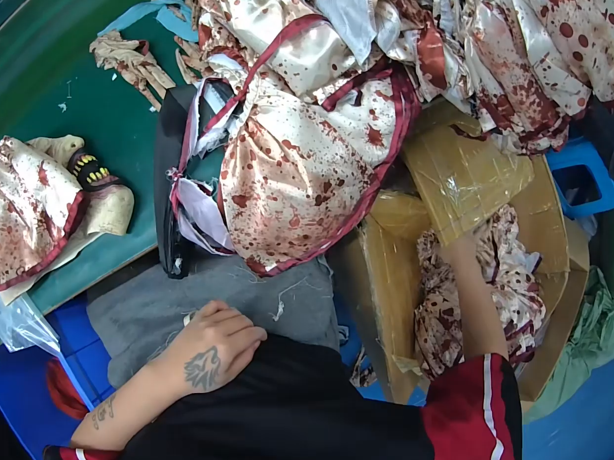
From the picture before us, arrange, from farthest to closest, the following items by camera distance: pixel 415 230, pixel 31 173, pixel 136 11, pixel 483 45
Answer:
1. pixel 415 230
2. pixel 136 11
3. pixel 31 173
4. pixel 483 45

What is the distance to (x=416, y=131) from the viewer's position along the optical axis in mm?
537

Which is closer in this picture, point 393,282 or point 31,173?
point 31,173

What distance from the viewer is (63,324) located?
1.436ft

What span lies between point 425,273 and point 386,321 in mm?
264

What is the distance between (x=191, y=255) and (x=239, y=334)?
6.73 inches

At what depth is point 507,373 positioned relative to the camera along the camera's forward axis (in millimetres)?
346

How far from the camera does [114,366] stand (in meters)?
0.403

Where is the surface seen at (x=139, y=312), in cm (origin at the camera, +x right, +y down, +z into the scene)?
(-27.4, 13.9, 43.4)

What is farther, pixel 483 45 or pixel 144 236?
pixel 144 236

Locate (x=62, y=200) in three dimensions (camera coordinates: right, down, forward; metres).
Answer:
(-0.278, -0.033, 0.264)

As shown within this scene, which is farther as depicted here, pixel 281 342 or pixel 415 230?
pixel 415 230

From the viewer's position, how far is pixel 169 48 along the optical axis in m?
0.333

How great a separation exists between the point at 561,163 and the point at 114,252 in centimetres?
119.5

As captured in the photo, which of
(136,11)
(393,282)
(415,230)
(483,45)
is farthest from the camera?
(415,230)

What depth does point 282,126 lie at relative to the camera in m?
0.285

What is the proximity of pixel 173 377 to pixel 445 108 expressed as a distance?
66.3 cm

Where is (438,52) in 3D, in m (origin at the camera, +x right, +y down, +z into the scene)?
(0.149, -0.193, 0.270)

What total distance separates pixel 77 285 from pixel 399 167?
59.8cm

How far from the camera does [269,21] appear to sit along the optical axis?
0.245m

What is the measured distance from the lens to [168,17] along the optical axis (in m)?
0.329

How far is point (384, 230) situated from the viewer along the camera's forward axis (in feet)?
2.011

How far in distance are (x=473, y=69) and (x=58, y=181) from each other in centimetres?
48.0
